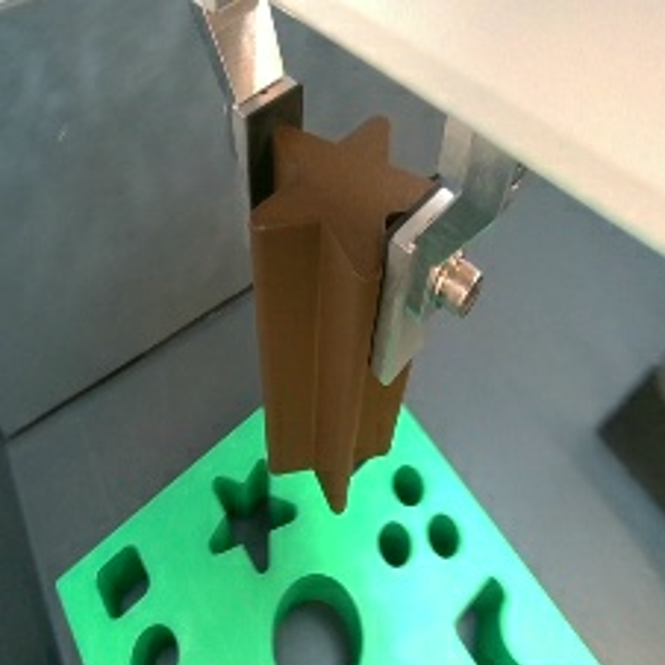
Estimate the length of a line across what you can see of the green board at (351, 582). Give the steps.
True span ≈ 28.3 cm
Opposite edges: (60, 582), (537, 582)
Span in the image = 537 - 60 = 477 px
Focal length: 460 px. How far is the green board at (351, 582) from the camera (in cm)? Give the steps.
Distance = focal length × true span / span in the image = 460 × 28.3 / 477 = 27.3 cm
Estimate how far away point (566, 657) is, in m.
0.258
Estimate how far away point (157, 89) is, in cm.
36.0
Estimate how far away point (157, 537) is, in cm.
28.1
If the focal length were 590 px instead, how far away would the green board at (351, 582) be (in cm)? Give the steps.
Distance = focal length × true span / span in the image = 590 × 28.3 / 477 = 35.0 cm
